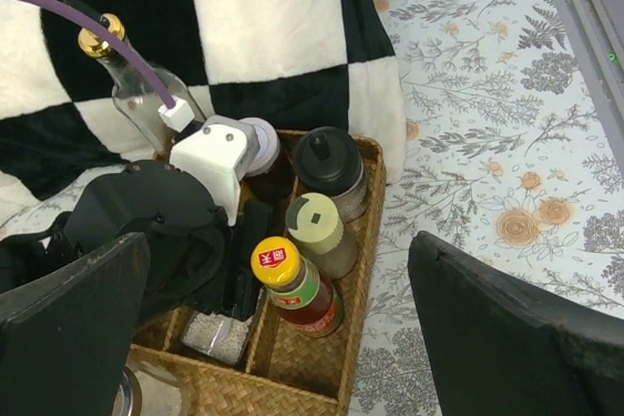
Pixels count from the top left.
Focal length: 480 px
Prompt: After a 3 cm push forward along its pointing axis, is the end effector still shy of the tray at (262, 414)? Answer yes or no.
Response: Yes

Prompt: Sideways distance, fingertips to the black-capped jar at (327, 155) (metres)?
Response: Just about 0.045 m right.

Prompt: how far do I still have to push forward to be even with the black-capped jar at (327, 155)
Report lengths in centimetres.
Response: 21.1 cm along the approach axis.

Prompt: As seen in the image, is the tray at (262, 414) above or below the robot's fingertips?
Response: The tray at (262, 414) appears below the robot's fingertips in the image.

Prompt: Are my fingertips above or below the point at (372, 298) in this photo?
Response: The fingertips appear above the point at (372, 298) in the photo.

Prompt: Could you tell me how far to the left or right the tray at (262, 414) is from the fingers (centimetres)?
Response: Just about 1.5 cm left.

